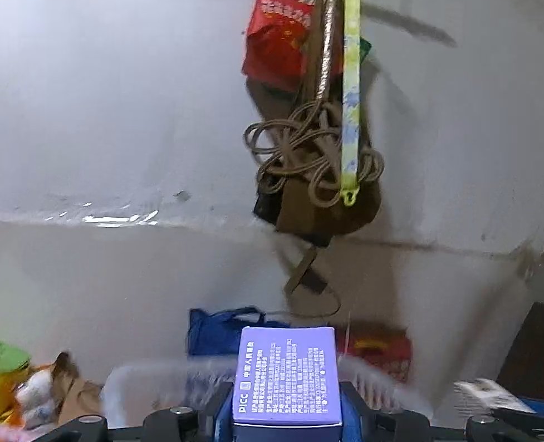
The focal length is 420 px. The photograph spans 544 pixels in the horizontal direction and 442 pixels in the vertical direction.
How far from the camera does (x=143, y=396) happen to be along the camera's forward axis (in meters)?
0.371

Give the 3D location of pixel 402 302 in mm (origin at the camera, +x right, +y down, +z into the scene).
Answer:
(378, 227, 1135)

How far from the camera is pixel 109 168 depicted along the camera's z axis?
98.8cm

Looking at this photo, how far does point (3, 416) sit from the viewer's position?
794mm

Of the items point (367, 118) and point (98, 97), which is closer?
point (98, 97)

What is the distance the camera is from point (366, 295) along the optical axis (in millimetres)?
1116

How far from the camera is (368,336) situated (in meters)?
1.114

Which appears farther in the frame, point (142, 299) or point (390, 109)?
point (390, 109)

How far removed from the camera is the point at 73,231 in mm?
971

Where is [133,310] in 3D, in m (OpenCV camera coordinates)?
(-0.357, 0.221, 1.003)

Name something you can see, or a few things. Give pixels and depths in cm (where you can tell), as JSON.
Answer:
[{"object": "pack", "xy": [479, 393]}, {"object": "clear plastic basket", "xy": [152, 381]}, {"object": "purple box", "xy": [286, 376], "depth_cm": 12.6}]

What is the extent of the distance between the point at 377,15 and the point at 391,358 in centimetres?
100.0

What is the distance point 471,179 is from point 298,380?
120.9cm

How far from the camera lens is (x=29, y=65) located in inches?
36.68

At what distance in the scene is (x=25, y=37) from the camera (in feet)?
3.030

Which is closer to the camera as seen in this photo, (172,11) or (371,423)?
(371,423)

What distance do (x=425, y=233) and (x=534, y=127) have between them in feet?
1.935

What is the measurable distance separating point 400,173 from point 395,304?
1.230ft
